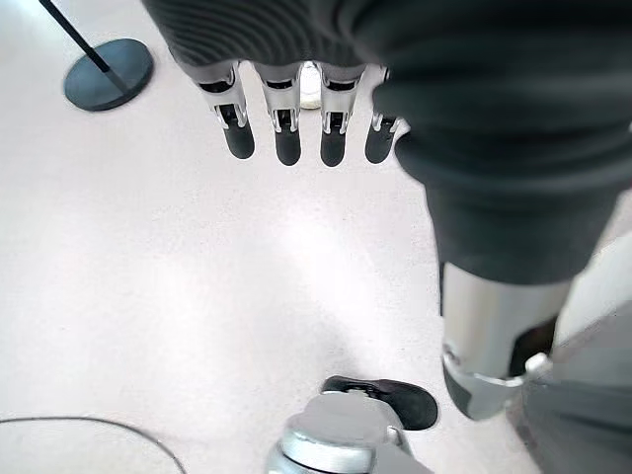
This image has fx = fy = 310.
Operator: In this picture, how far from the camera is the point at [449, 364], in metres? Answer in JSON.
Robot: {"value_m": 0.15}
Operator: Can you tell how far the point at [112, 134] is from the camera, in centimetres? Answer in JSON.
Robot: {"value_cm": 75}
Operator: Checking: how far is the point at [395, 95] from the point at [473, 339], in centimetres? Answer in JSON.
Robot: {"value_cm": 10}
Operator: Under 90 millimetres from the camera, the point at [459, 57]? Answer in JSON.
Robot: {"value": true}
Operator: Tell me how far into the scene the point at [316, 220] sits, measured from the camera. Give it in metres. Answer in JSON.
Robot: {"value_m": 0.63}
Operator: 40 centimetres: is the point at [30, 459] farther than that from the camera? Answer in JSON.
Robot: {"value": true}
